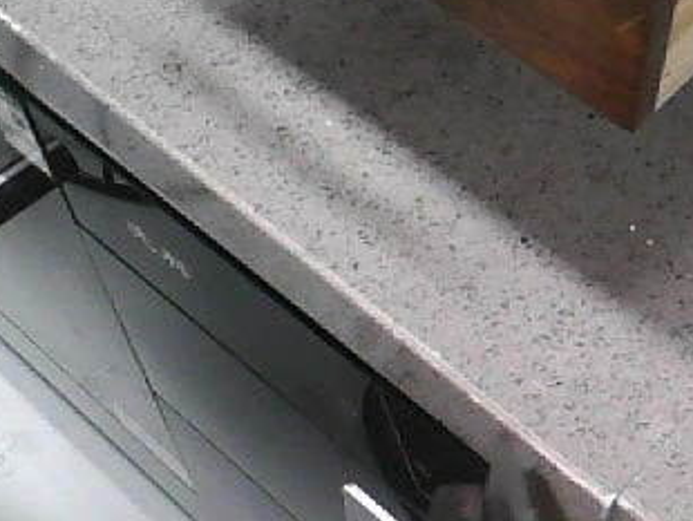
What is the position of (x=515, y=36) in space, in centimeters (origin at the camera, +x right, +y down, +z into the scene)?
(4.5, -6.0, 29.5)

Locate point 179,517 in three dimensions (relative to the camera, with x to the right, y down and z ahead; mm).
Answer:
(-182, 285, 1254)

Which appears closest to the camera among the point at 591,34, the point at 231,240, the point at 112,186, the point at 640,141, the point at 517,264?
the point at 591,34

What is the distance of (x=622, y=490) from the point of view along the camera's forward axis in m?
0.33

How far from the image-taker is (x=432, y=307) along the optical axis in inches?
14.88

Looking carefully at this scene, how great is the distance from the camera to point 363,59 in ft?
1.46

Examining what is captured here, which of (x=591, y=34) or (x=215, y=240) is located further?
(x=215, y=240)

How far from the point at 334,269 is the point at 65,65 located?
146 millimetres

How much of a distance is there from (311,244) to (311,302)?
1.15 inches

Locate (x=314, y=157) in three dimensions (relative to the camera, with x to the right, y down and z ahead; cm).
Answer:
(-1.2, -3.9, 41.8)

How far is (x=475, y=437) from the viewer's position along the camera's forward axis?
374 mm

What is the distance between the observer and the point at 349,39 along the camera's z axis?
0.45 m

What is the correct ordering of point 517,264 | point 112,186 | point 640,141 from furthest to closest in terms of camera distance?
point 112,186
point 640,141
point 517,264

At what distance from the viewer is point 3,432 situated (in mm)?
1335

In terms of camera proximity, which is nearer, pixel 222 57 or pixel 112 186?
pixel 222 57

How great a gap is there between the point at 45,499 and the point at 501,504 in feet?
4.09

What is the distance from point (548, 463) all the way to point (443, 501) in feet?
0.80

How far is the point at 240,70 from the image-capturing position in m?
0.45

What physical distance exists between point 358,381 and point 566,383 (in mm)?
114

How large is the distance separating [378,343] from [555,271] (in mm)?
68

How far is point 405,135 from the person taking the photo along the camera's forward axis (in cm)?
42.2

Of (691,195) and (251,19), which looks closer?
(691,195)

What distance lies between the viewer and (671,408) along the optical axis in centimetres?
34.7
